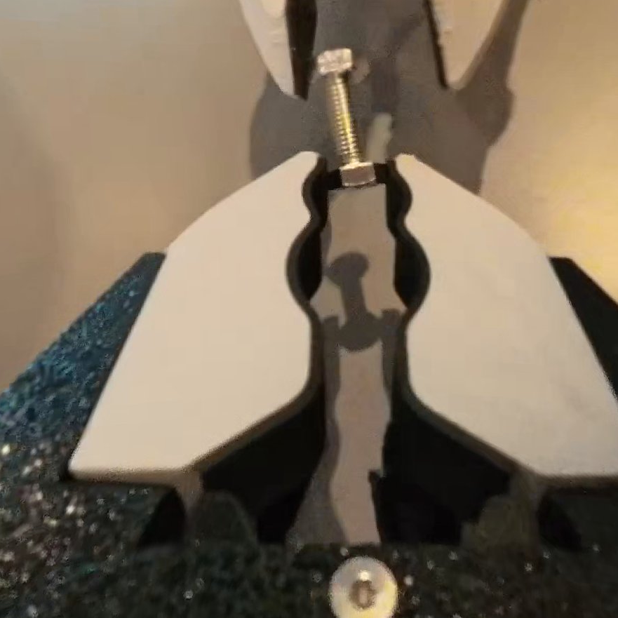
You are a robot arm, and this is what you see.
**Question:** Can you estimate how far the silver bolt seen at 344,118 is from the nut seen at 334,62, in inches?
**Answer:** Roughly 0.6 inches in a straight line.

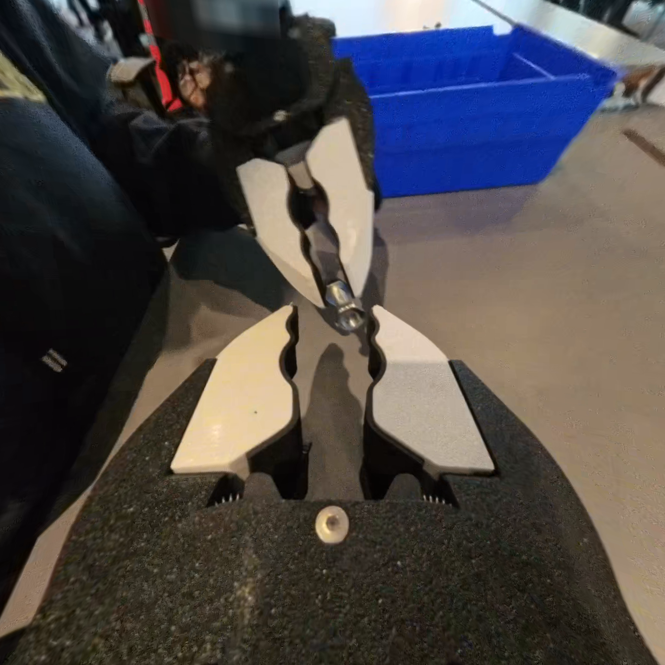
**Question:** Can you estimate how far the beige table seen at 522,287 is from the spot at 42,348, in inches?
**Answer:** Roughly 13.8 inches in a straight line.

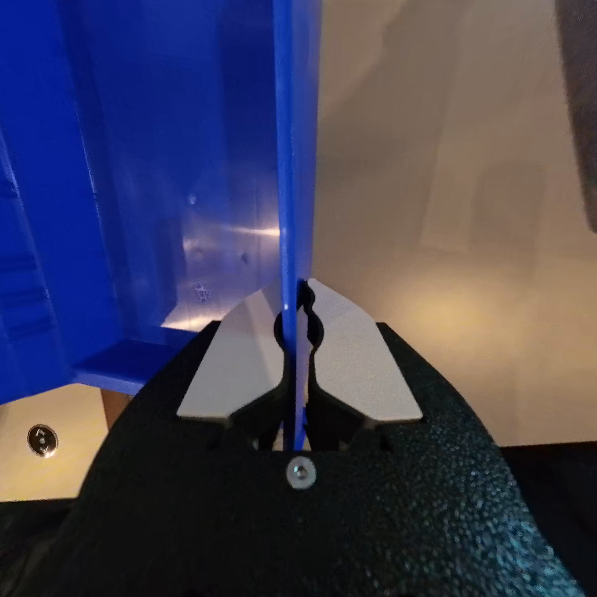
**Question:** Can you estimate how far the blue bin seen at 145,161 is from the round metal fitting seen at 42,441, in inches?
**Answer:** Roughly 11.9 inches in a straight line.

